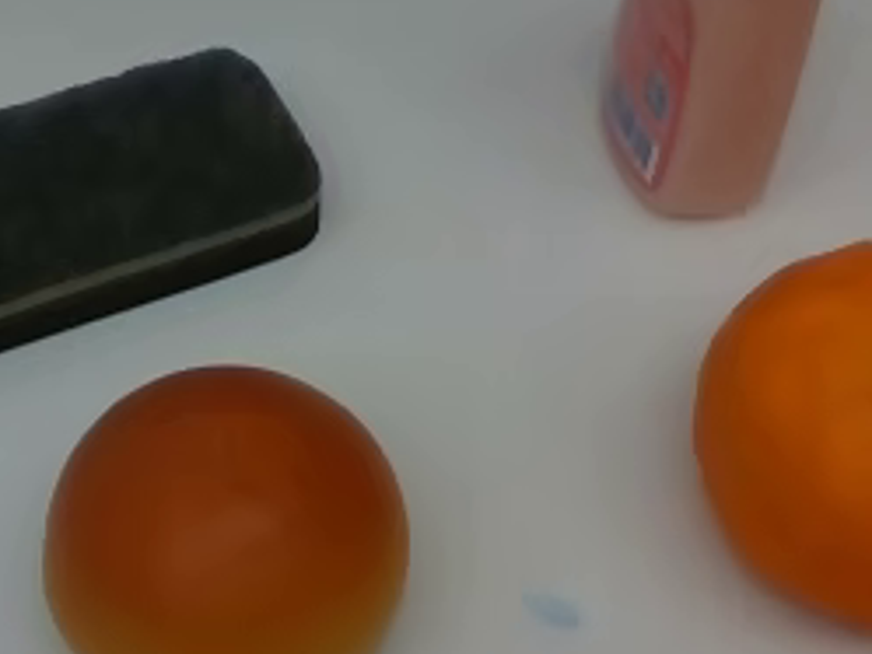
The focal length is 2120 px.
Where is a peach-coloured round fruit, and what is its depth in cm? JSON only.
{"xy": [225, 543], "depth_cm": 33.8}
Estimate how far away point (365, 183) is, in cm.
45.0
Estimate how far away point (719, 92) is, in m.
0.41
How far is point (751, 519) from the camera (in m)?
0.37
